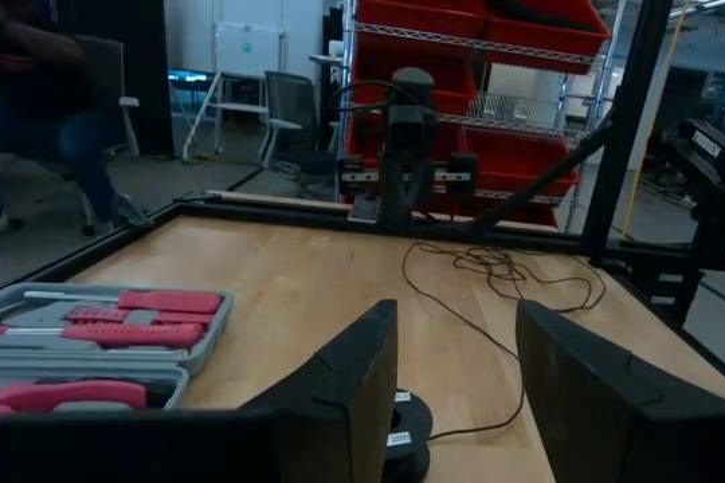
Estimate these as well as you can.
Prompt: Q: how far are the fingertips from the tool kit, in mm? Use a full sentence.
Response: The Euclidean distance from the gripper fingertips to the tool kit is 373 millimeters.

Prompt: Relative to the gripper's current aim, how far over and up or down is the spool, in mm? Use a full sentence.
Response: Getting the TCP in line with the spool takes 19 millimeters to the left and 162 millimeters down.

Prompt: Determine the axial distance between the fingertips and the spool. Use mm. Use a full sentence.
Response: Along where the gripper points, the separation between its tips and the spool is 115 millimeters.

